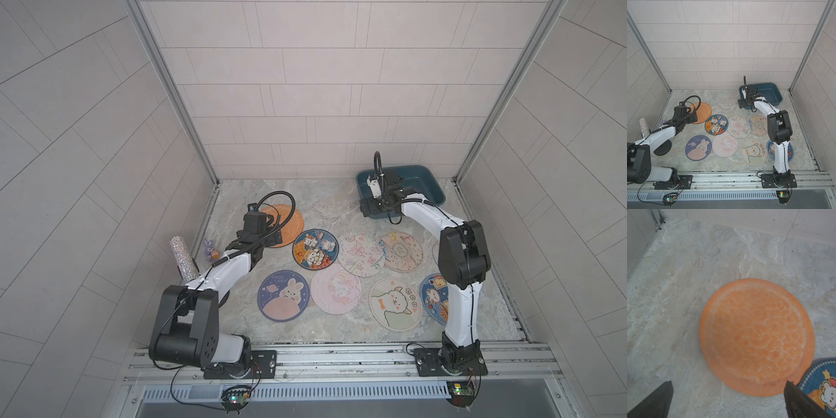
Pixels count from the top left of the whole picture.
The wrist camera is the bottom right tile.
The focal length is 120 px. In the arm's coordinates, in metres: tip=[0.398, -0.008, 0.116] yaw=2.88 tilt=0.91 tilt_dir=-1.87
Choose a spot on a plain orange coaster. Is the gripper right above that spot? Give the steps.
Plain orange coaster: pixel (755, 335)
Where the gripper would land: (727, 378)
Error right in the picture ≈ 0.049 m
Error up in the picture ≈ 0.063 m
Picture right, in the arm's axes = (cos(yaw), sin(yaw)) = (cos(2.88), sin(2.88)) = (-0.966, 0.259)
Picture up, in the arm's axes = (-sin(yaw), cos(yaw)) = (-0.259, -0.966)
Move = error right · picture right + error up · picture up = 0.049 · (-0.966, 0.259) + 0.063 · (-0.259, -0.966) = (-0.064, -0.048) m
New position = tip + move = (0.398, -0.008) + (-0.064, -0.048) = (0.334, -0.056) m
Length of the move = √((-0.064)² + (-0.048)²) = 0.080 m
Lined up (within 0.02 m)? 0.080 ≥ 0.02, so no
